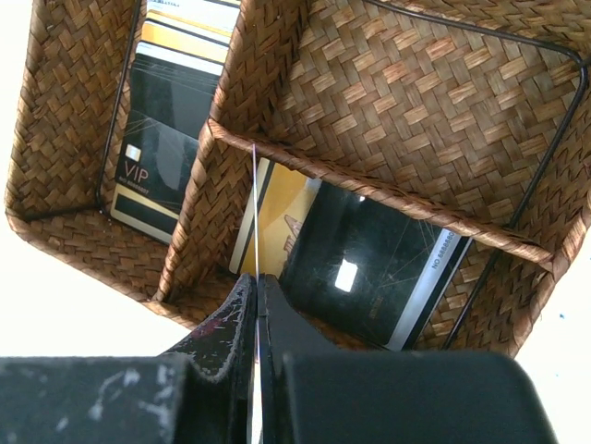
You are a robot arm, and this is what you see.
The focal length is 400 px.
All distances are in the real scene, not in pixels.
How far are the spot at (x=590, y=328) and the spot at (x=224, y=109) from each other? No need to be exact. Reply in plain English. roughly 23 centimeters
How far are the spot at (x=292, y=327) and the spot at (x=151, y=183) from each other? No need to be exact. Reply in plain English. roughly 21 centimeters
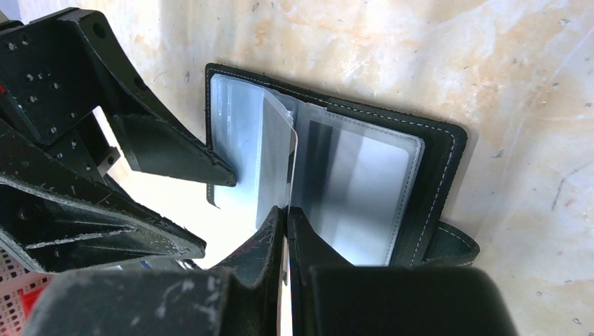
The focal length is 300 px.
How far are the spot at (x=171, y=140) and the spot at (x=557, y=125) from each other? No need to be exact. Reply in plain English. roughly 18 centimeters
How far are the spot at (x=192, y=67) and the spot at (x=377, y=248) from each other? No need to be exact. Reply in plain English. roughly 18 centimeters
